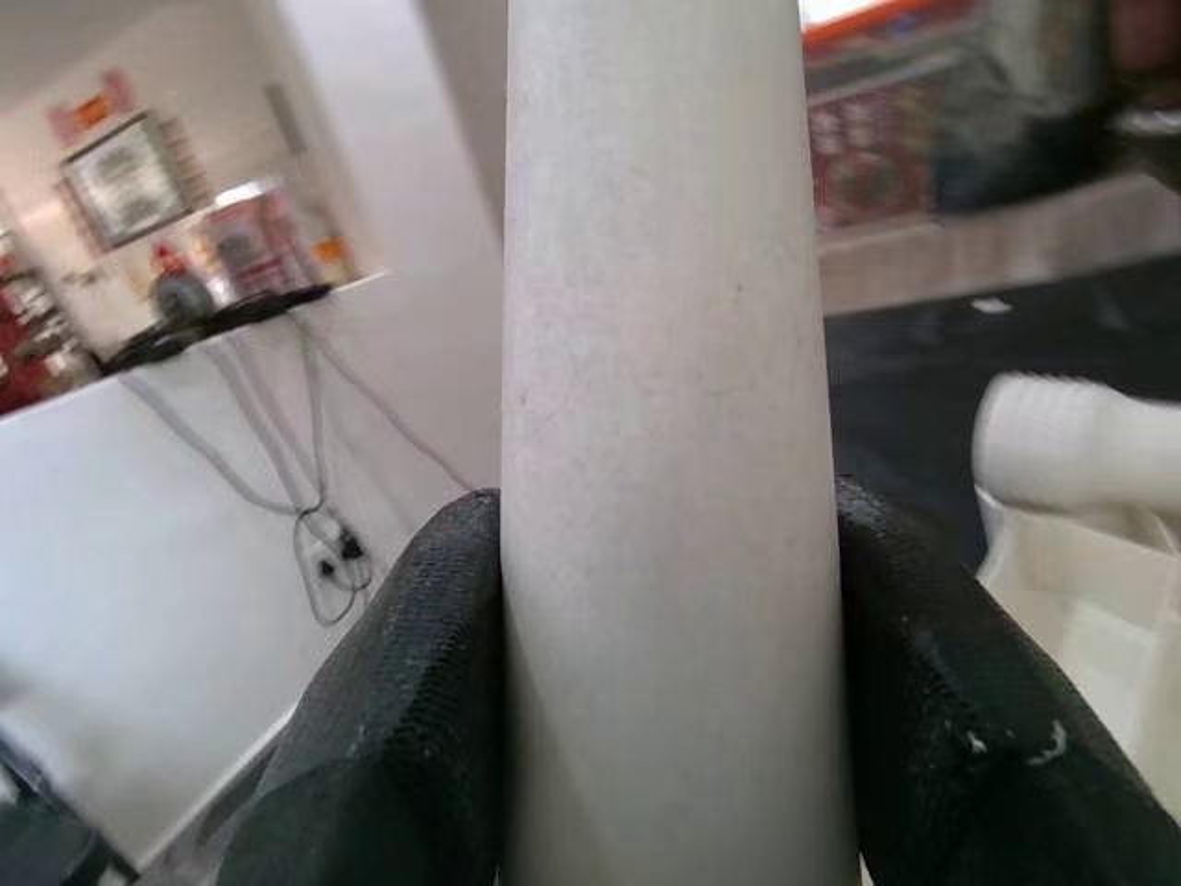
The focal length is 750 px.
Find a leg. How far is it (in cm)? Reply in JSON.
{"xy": [667, 445], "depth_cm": 6.7}
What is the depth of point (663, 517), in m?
0.066
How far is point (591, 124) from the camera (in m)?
0.071
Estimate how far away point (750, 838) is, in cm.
6.5
